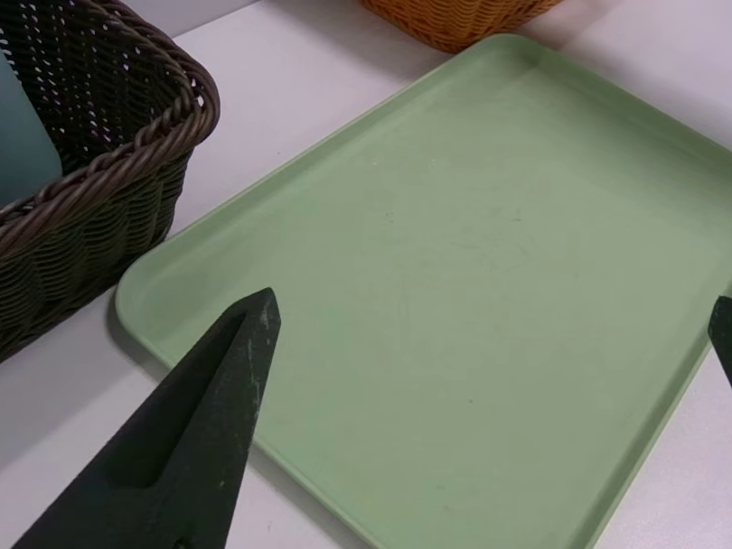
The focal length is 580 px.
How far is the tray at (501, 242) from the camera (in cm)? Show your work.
Physical size ≈ 27.2 cm
Edge pixels: (254, 185), (661, 424)
Size in the image = sqrt((661 - 254)^2 + (424 - 185)^2) = 472 px
Depth = focal length * physical size / size in the image = 580 * 27.2 / 472 = 33.4 cm
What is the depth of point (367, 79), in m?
0.440
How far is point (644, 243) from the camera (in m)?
0.385
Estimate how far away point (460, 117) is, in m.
0.427
